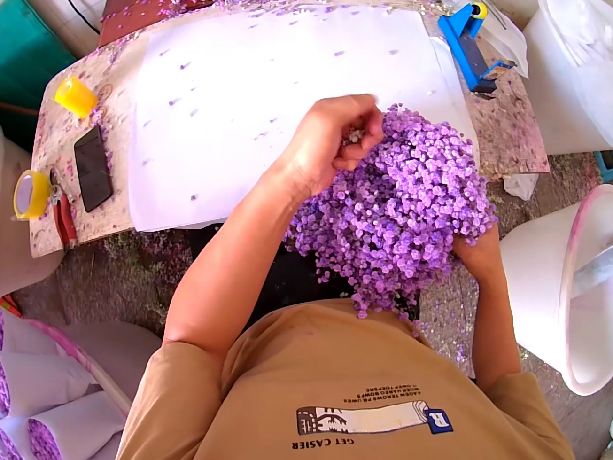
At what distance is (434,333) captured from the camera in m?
1.09

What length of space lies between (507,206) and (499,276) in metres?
1.09

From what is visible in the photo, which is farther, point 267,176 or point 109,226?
point 109,226

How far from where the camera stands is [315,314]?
0.37 m

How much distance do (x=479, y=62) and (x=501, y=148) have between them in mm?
202

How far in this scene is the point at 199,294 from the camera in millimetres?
284

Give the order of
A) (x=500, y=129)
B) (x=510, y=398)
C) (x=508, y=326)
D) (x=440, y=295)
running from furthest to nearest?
(x=440, y=295) > (x=500, y=129) > (x=508, y=326) > (x=510, y=398)

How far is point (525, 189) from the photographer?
111.5 cm

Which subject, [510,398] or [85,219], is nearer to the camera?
[510,398]

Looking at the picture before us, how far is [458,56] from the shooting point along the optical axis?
48.7 centimetres

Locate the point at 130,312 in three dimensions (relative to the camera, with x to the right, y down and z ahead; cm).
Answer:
(-75.7, 32.8, 103.1)

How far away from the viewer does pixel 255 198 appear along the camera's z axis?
27.7 centimetres

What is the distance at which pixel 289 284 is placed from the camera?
16.46 inches

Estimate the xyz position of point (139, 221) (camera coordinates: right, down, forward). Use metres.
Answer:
(-0.290, -0.021, 0.444)

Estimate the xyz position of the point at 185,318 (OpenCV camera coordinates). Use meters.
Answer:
(-0.133, 0.093, 0.283)

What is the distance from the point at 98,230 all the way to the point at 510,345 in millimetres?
732

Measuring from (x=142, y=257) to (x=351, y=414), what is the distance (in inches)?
41.48

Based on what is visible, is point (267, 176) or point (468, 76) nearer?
point (267, 176)

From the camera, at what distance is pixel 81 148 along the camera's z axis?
1.40 metres

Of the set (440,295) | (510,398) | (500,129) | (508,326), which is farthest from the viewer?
(440,295)

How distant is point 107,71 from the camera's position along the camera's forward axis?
0.47m

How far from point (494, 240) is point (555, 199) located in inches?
58.35

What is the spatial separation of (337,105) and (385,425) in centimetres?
28.1
